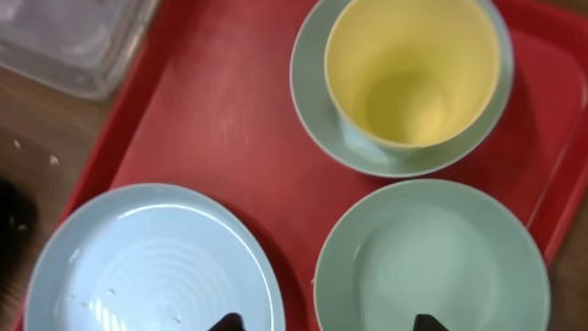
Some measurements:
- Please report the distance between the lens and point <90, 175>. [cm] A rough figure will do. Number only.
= 29
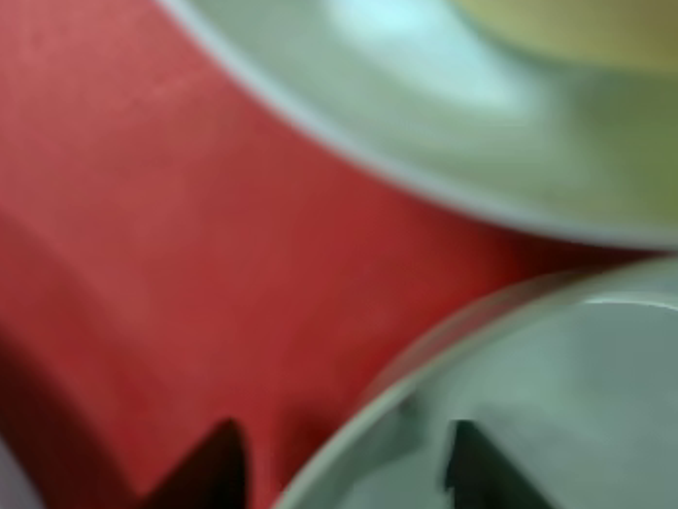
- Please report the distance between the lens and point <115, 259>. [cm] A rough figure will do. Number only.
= 11
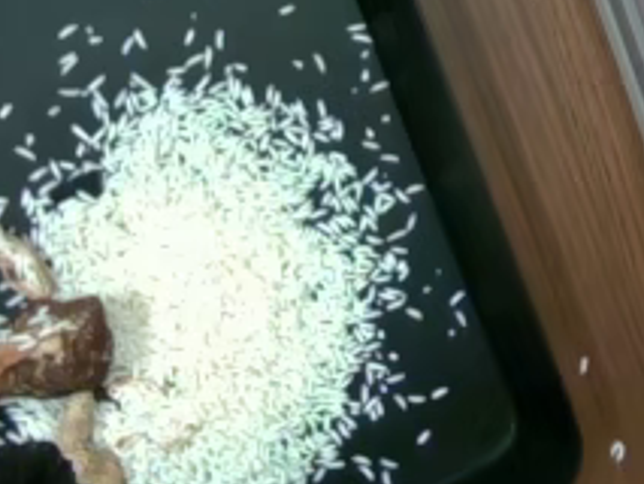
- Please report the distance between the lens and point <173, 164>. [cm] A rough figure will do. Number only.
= 34
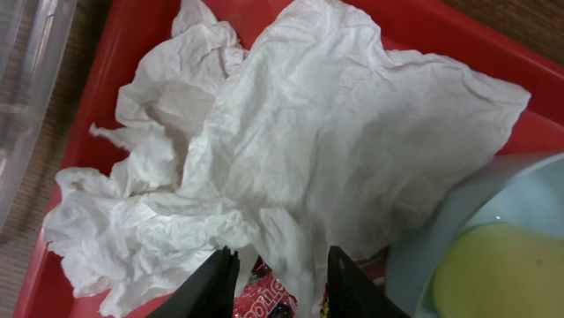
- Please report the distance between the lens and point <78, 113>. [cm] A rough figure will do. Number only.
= 10
